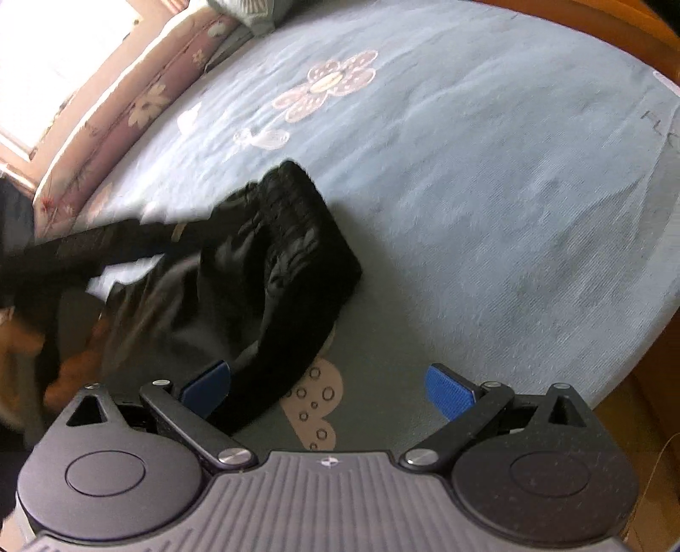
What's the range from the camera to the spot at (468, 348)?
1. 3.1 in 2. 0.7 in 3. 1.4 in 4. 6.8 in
4.

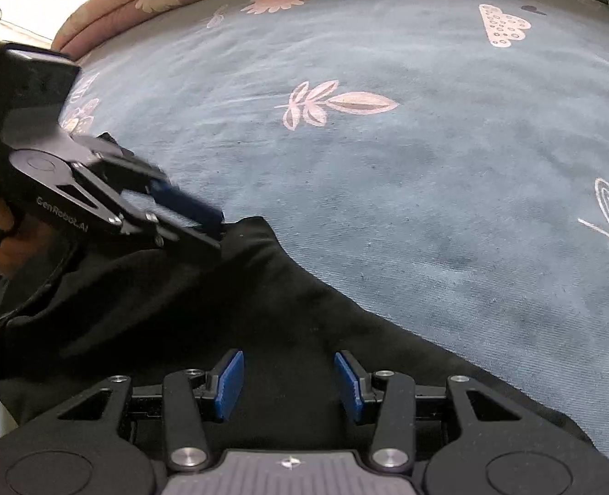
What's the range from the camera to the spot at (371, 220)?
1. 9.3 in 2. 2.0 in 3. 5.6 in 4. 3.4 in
1.

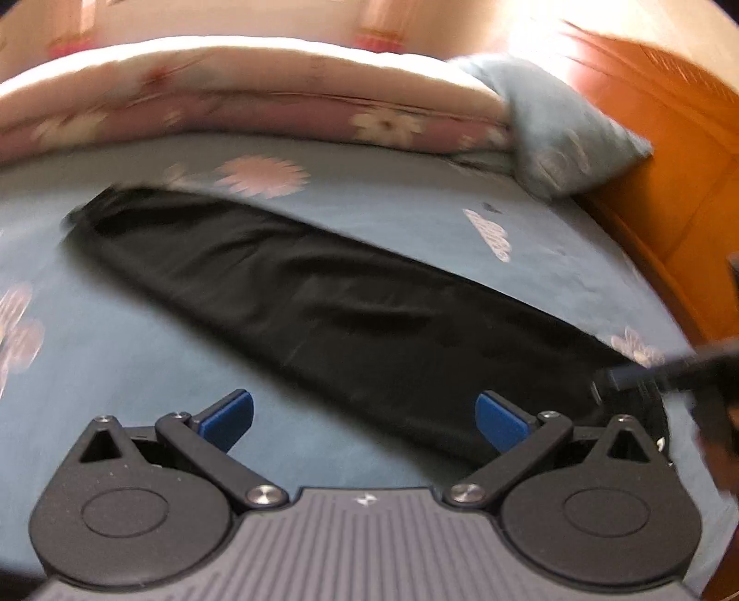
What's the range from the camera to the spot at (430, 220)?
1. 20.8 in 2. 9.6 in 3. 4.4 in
1.

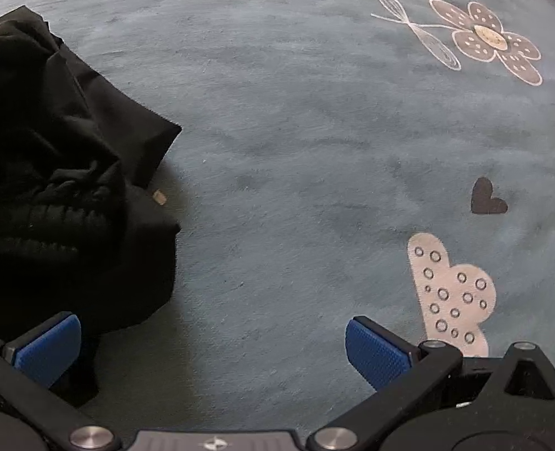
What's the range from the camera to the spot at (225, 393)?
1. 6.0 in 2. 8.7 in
2.

